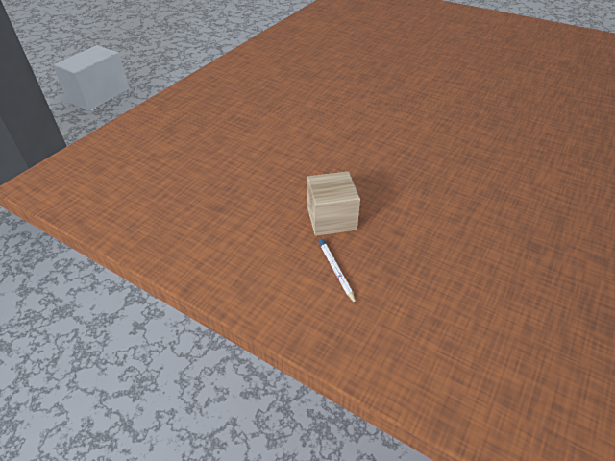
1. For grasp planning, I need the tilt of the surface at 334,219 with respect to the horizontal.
90°
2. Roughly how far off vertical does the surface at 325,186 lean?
90°
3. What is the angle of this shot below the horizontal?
45°
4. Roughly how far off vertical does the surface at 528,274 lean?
90°
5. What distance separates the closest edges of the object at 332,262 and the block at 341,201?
1 centimetre
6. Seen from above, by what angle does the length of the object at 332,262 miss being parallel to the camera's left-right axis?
69°
